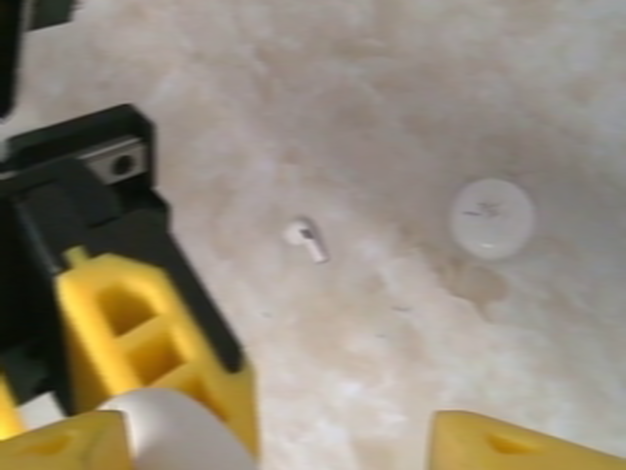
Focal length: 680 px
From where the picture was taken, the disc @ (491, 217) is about forty centimetres away.
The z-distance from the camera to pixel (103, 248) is thirteen centimetres.
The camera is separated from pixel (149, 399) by ten centimetres.
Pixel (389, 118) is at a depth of forty-six centimetres.
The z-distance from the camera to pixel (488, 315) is forty centimetres.
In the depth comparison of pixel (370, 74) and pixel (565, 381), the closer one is pixel (565, 381).
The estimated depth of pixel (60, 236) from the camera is thirteen centimetres.
